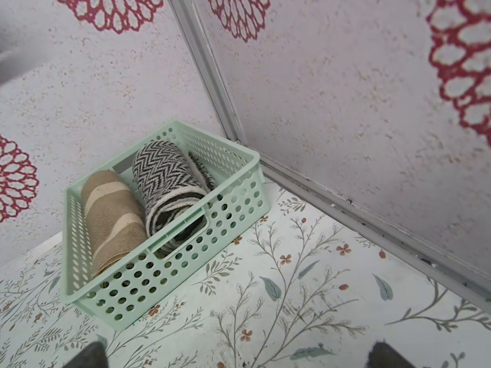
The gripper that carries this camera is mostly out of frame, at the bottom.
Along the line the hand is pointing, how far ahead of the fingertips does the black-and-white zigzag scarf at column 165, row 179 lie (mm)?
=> 301mm
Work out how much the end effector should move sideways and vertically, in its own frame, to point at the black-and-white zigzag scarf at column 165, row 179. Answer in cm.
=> Left 11.0cm, down 5.1cm
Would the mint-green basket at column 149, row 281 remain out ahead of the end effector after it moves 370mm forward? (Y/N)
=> N
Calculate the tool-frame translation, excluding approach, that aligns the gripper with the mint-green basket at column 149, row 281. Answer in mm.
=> Left 105mm, down 119mm
